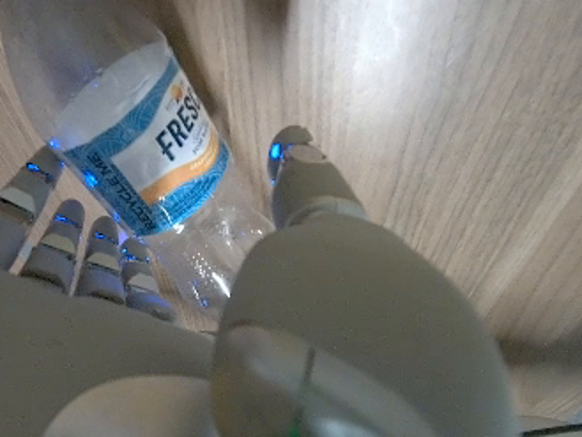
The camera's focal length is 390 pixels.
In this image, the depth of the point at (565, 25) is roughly 0.174 metres.
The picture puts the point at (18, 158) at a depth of 0.219 metres.
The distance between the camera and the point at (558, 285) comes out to 0.287 metres.
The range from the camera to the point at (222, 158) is 0.177 metres.
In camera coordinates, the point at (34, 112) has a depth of 0.130 metres.
